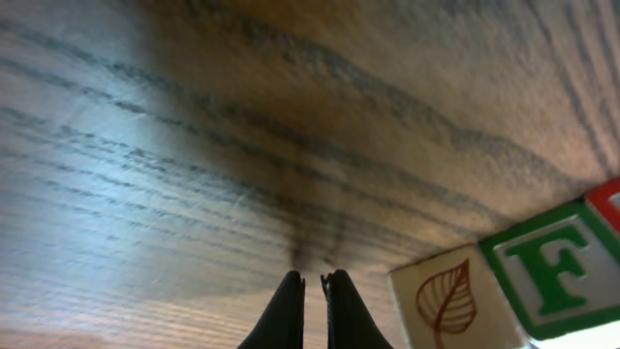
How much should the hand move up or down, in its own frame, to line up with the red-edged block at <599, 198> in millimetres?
up: 31 millimetres

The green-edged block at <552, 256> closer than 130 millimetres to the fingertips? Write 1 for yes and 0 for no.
1

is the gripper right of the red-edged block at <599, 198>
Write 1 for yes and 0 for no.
0

